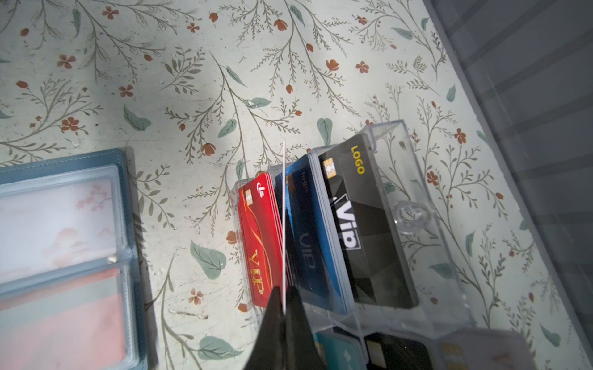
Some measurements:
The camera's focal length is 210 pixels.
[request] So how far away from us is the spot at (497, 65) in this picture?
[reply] ~28 cm
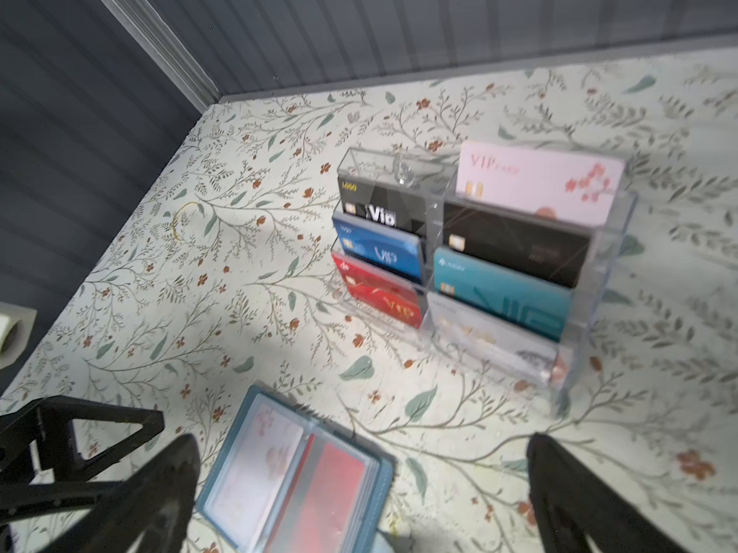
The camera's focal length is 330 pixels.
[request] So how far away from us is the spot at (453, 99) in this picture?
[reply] ~40 cm
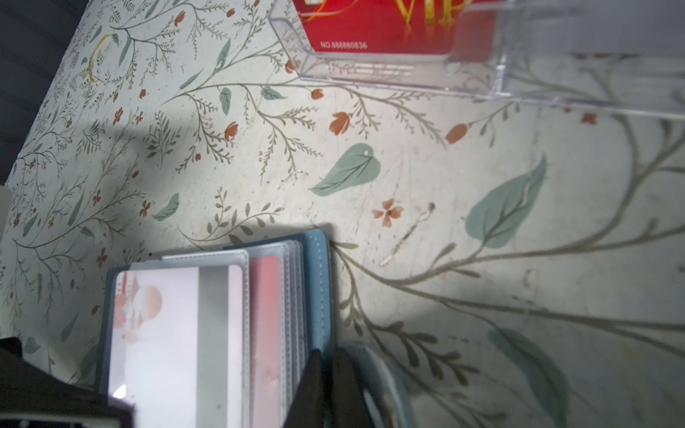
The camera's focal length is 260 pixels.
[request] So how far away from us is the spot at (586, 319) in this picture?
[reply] ~7 cm
